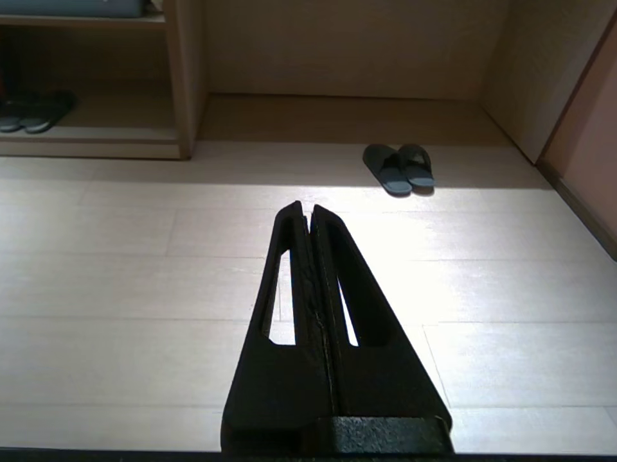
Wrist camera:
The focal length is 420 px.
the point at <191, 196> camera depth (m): 1.2
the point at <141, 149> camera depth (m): 1.3
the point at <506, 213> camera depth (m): 1.3
